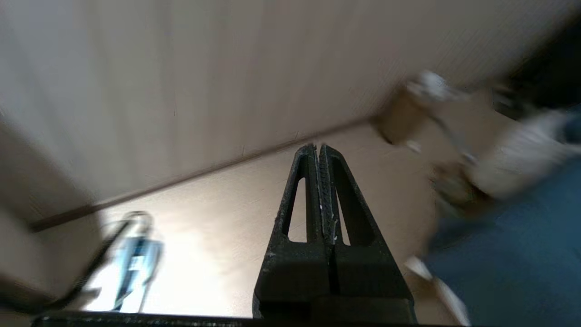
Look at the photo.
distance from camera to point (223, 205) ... 105 cm
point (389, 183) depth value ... 123 cm
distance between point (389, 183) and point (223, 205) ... 69 cm
